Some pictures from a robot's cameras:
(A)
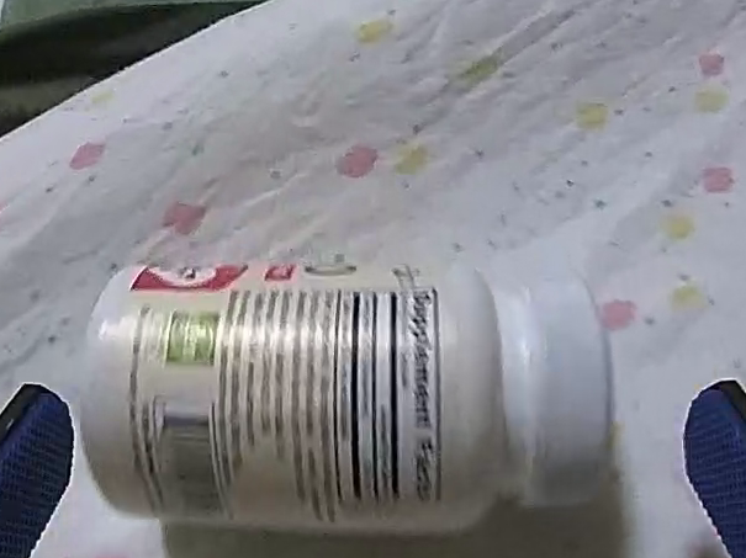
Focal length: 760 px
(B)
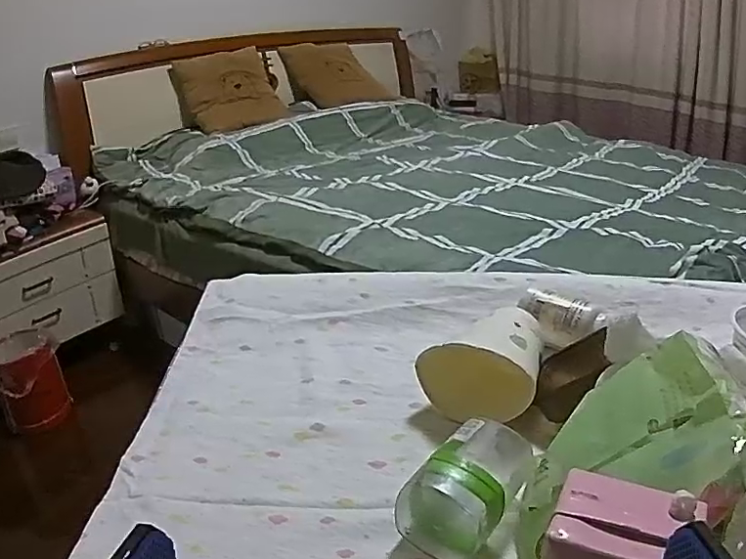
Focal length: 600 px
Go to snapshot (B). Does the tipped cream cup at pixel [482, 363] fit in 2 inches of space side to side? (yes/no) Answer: No.
